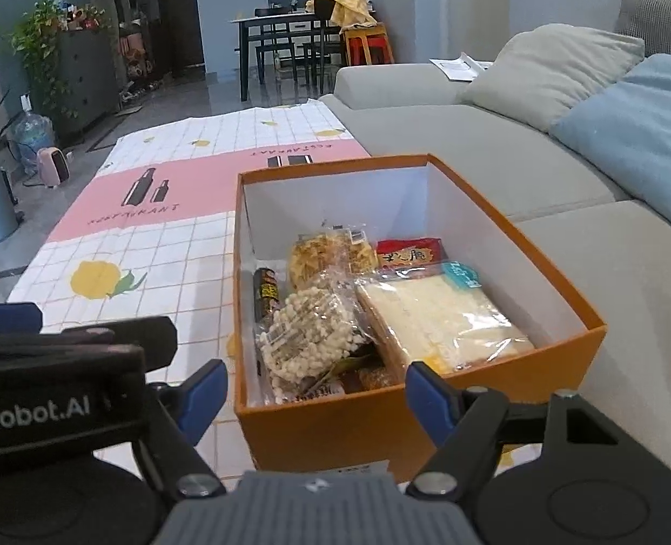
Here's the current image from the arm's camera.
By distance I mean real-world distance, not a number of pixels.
Distance between the spot at pixel x=154, y=309 and the spot at pixel x=603, y=180 please
Answer:
~0.762 meters.
Q: distance between the spot at pixel x=478, y=342 and the spot at pixel x=128, y=120?
Answer:
~3.692 meters.
Estimate the distance from the camera to the spot at pixel x=603, y=180.
Answer:
~0.626 meters.
Give the depth of the spot at pixel x=9, y=233 relative to the camera.
Answer:
~1.470 meters.
